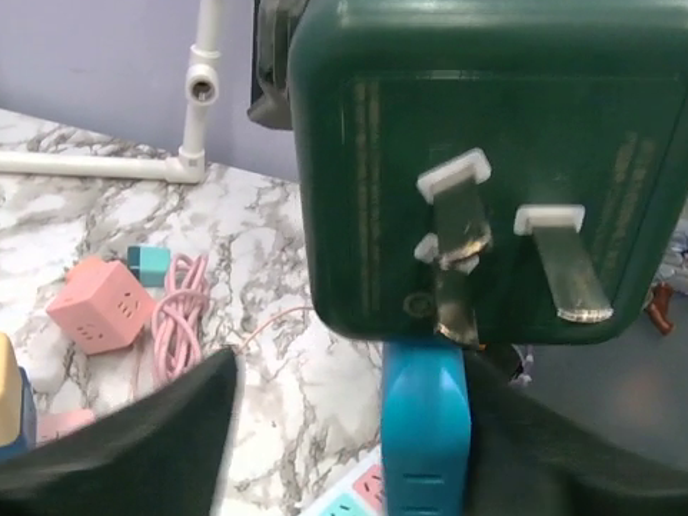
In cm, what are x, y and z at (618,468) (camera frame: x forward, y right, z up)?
(6.8, 3.5, -2.7)

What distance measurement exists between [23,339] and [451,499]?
1.788 ft

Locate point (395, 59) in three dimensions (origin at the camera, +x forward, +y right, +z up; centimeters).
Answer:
(6.7, 0.6, 2.3)

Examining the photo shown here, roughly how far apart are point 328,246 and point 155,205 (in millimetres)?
694

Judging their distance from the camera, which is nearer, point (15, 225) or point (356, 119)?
point (356, 119)

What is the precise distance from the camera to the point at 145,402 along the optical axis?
10.4 cm

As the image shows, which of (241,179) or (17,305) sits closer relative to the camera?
(17,305)

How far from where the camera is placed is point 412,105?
0.231 feet

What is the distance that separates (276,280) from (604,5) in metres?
0.628

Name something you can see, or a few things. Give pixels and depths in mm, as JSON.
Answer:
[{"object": "blue plug", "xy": [424, 438], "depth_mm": 96}]

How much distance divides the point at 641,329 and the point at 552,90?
2.698 feet

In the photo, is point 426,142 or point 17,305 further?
point 17,305

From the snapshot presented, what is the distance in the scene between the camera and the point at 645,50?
6.5 cm

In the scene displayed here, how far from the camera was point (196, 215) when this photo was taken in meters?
0.738

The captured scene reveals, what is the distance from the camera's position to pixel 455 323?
73mm

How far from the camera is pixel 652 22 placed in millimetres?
64

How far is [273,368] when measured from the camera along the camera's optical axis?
0.583 metres

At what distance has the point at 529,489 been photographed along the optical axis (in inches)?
2.73
